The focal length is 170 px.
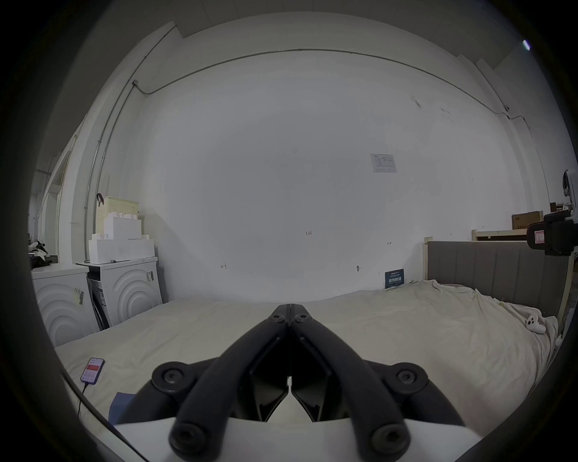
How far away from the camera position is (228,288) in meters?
1.18

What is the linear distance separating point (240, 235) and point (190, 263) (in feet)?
1.63

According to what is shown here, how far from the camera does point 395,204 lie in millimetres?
1149

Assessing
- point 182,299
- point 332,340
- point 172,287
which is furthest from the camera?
point 172,287

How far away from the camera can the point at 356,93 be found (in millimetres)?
1198

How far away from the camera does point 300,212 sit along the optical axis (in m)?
1.18

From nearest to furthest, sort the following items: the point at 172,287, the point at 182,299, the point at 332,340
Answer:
1. the point at 332,340
2. the point at 182,299
3. the point at 172,287

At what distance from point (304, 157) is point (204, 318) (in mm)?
1259

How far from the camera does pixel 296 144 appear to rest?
119.6 centimetres

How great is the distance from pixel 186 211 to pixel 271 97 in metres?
1.24

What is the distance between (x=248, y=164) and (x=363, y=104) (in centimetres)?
119.7

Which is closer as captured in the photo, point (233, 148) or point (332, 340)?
point (332, 340)

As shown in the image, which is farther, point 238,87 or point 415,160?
point 238,87

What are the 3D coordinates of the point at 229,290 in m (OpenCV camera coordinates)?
(-0.446, 0.441, 1.176)

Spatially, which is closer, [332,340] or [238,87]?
[332,340]

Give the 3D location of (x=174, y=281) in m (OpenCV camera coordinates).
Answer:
(-0.989, 0.435, 1.210)

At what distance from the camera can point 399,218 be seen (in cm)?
114.3

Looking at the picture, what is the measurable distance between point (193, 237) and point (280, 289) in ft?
2.57

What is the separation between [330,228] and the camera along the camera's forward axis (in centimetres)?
116.5

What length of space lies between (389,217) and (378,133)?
72.8 cm

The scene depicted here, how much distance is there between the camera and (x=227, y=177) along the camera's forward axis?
121.1 cm

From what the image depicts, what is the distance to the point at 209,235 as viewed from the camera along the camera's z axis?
120.4 cm

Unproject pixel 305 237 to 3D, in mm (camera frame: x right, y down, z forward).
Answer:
(111, 43, 1168)
